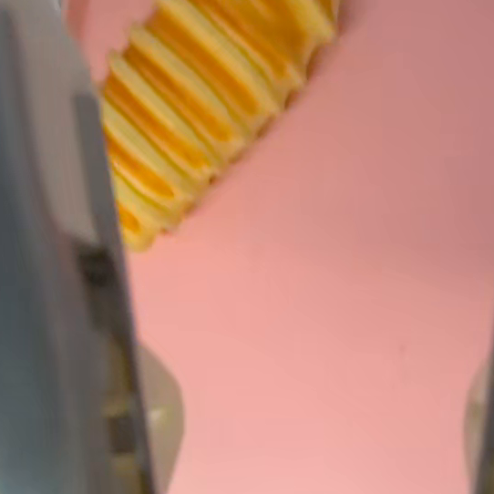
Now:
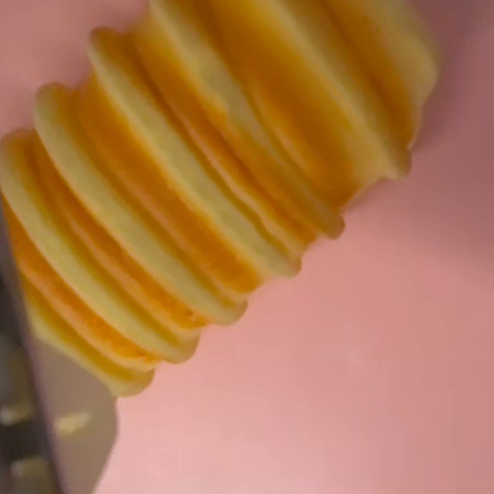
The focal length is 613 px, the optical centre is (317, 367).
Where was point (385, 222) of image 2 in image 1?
[337, 80]
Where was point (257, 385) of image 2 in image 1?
[271, 208]
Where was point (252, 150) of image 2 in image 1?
[235, 7]
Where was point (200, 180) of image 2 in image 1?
[208, 29]
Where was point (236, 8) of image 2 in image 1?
out of view
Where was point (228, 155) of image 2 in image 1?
[223, 14]
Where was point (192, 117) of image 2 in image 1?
out of view
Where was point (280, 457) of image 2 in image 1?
[292, 258]
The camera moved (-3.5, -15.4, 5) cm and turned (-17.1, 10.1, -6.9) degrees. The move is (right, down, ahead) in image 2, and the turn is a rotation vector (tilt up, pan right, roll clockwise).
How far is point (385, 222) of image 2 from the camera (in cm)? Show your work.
In image 1: (337, 80)
Lens distortion: small, but non-square pixels can throw off triangulation
Estimated depth ≈ 17.0 cm
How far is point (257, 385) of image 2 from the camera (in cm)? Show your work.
In image 1: (271, 208)
Lens distortion: small, but non-square pixels can throw off triangulation
Estimated depth ≈ 18.6 cm
